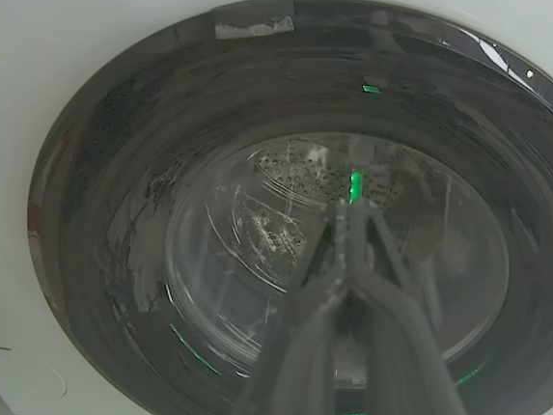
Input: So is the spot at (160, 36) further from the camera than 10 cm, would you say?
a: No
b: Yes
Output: b
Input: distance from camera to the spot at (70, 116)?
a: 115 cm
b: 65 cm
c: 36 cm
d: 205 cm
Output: c
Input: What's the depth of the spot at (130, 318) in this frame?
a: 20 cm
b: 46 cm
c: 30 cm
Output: b
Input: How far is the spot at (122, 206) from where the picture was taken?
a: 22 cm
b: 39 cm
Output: b
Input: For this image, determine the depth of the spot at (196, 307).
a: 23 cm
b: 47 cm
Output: b
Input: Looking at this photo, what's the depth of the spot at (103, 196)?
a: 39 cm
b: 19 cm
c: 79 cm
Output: a
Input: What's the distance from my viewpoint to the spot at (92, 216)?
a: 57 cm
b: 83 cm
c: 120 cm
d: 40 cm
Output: d
